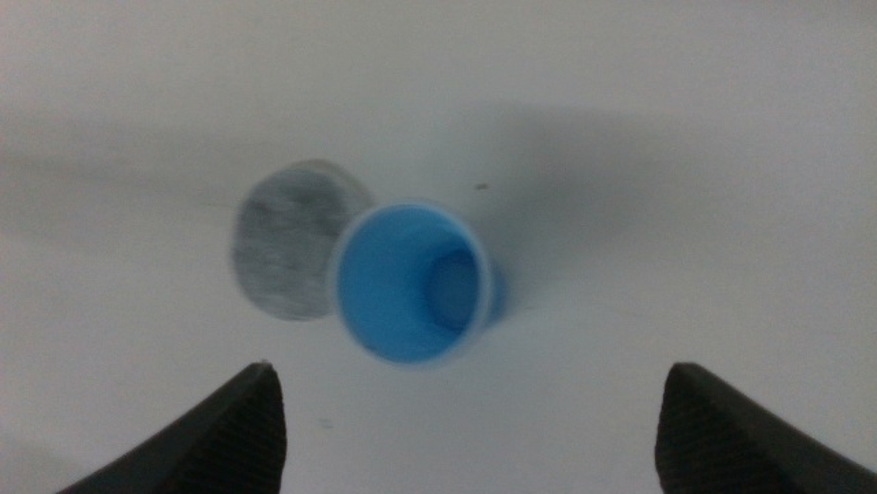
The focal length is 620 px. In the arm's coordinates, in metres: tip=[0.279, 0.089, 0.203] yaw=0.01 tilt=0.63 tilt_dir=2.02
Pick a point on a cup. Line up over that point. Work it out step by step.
Cup: at (415, 286)
Where the gripper would land: (569, 397)
Error right in the picture ≈ -0.072 m
Error up in the picture ≈ 0.055 m
Picture right, in the arm's axes = (cos(yaw), sin(yaw)) = (cos(0.01), sin(0.01)) = (1.000, 0.010)
Picture up, in the arm's axes = (-sin(yaw), cos(yaw)) = (-0.010, 1.000)
Move = error right · picture right + error up · picture up = -0.072 · (1.000, 0.010) + 0.055 · (-0.010, 1.000) = (-0.073, 0.054) m
Goal = tip + move = (0.279, 0.089) + (-0.073, 0.054) = (0.206, 0.143) m
Length of the move = √((-0.073)² + 0.054²) = 0.091 m
Lined up before the move (within 0.02 m)? 0.091 ≥ 0.02, so no
